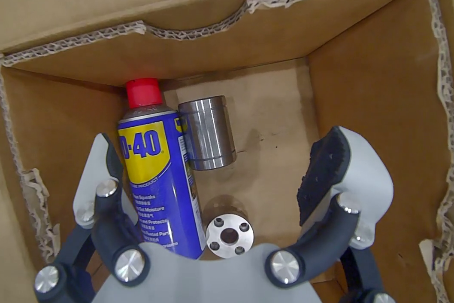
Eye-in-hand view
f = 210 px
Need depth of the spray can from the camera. Depth: 19.5 cm.
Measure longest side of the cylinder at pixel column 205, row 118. 6.9 cm.
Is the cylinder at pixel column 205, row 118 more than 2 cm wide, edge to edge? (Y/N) Y.
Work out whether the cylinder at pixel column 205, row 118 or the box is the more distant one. the cylinder
